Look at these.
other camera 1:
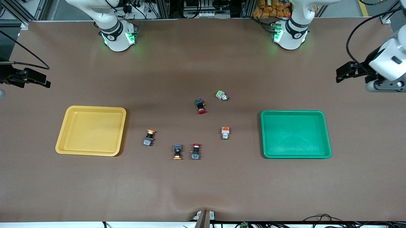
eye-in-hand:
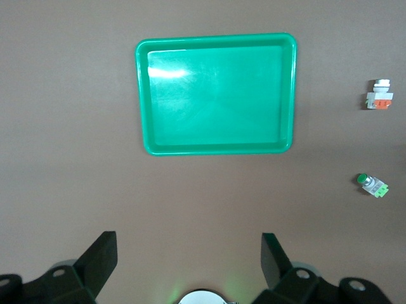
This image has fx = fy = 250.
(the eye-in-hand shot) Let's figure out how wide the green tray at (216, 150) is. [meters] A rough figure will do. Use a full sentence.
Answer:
In reality, the green tray at (216, 150) is 0.34 m wide.
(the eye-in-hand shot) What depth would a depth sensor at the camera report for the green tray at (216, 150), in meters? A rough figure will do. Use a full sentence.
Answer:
The estimated depth of the green tray at (216, 150) from the camera is 0.57 m.
